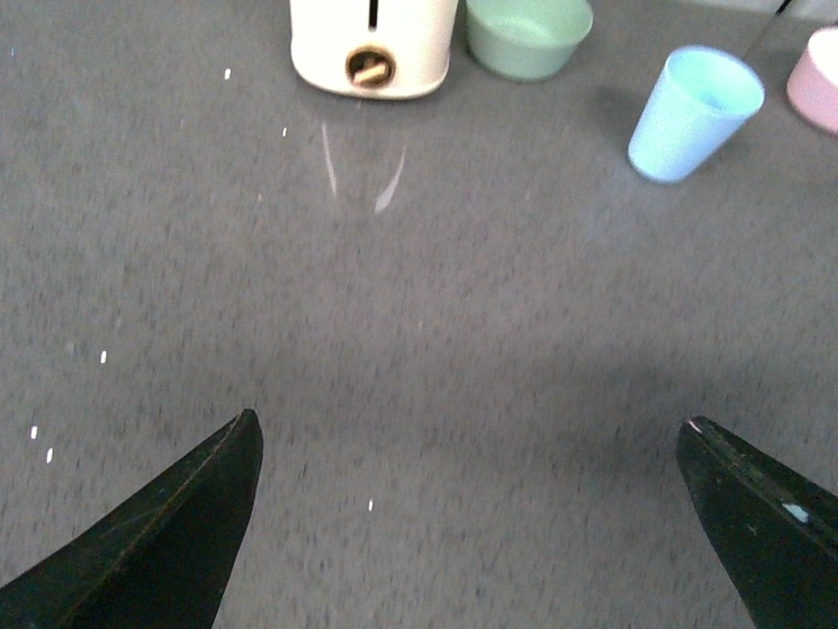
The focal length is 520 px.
> Q: lateral offset of the green bowl @ (533,45) from the end effector's fingertips.
right by 9.1 centimetres
> In the end effector frame, what up/down move lines me up with the green bowl @ (533,45)?
up by 5.2 centimetres
> How far in front of the tool tip does the green bowl @ (533,45) sit along the gripper's axis, ignoring sideways offset?
42.8 centimetres
